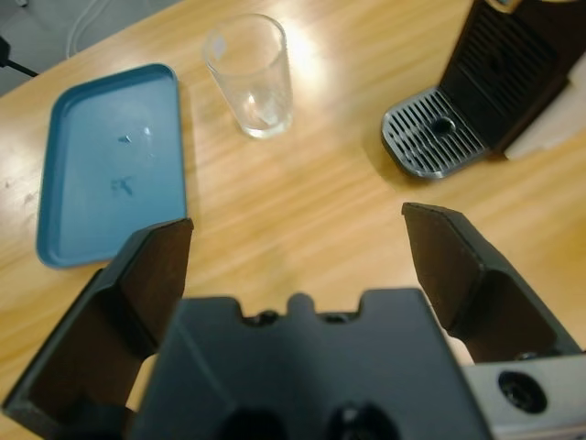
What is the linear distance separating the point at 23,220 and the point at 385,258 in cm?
40.7

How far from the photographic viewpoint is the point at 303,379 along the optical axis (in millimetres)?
43

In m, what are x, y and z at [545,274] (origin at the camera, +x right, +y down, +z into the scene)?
(0.211, 0.032, 0.230)

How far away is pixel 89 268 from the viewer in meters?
0.282

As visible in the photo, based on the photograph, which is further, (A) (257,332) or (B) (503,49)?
(B) (503,49)

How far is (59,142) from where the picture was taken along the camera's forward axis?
330mm

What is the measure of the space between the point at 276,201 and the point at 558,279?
26.1 cm

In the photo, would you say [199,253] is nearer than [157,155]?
Yes

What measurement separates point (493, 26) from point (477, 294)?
0.688 ft

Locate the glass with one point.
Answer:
(252, 73)

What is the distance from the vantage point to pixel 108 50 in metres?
0.368

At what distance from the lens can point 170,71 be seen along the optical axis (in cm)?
32.7

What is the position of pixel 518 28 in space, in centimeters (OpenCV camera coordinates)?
(14.0, -13.3, 16.7)

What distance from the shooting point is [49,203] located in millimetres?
304

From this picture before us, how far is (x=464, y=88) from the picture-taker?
0.769 feet

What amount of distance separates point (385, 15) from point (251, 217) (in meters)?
0.298

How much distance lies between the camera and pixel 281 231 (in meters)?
0.270

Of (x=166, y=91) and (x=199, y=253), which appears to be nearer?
(x=199, y=253)
